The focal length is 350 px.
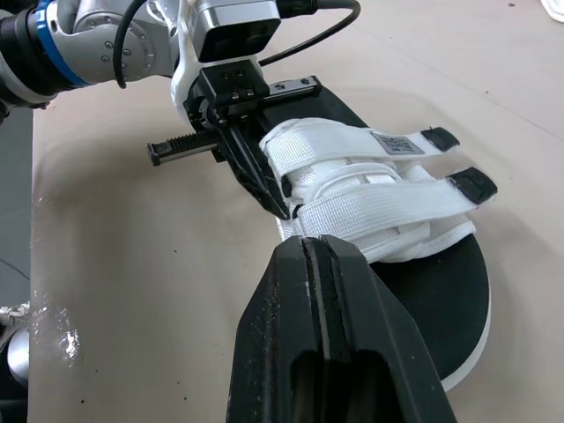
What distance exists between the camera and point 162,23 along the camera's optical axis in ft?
0.797

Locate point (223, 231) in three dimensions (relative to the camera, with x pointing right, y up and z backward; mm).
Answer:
(-45, -16, -268)

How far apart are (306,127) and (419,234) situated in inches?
3.20

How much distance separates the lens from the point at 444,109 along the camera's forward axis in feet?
1.190

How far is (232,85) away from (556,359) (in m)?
0.239

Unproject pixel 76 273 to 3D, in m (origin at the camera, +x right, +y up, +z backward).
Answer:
(-0.156, -0.048, -0.260)

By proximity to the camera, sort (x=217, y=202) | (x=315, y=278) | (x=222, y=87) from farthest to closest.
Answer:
1. (x=217, y=202)
2. (x=222, y=87)
3. (x=315, y=278)

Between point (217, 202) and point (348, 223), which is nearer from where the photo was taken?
point (348, 223)

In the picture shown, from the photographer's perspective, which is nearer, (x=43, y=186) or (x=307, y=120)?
(x=307, y=120)

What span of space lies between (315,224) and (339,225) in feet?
0.036

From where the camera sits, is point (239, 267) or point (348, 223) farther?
point (239, 267)

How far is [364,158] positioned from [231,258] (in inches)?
4.86

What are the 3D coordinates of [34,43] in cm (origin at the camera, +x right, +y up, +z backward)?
(-17.5, 11.9, -24.4)

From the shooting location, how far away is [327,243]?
80 mm

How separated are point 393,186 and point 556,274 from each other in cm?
14.5

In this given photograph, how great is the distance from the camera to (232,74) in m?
0.212

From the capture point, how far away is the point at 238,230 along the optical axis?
267 mm

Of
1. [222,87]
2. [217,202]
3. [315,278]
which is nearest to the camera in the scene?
[315,278]

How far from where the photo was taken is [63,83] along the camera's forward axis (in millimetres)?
268

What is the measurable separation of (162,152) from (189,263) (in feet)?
0.273

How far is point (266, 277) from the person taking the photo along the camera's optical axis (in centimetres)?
7.5

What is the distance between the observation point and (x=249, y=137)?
0.685 ft

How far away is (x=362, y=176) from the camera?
17.1 cm
